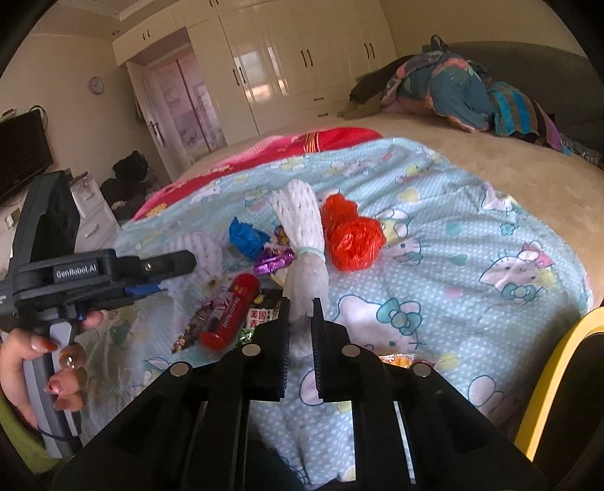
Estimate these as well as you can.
Input: camera to the spot at pixel 450,275 distance pls
Answer in m. Leave out the unit.
Output: 0.209
Input: Range to the spot at pixel 429,335, in m? Leave out the unit.
Output: 0.159
Input: Now determine: the spot at pixel 161,112 or the spot at pixel 295,199, which is farther from the camera?
Output: spot at pixel 161,112
Input: depth from camera for the spot at pixel 446,338
Answer in m. Leave out the unit.
Output: 0.151
Input: For this image, determine the depth of the spot at pixel 130,362. Answer in m. Leave out the unit.
Output: 0.205
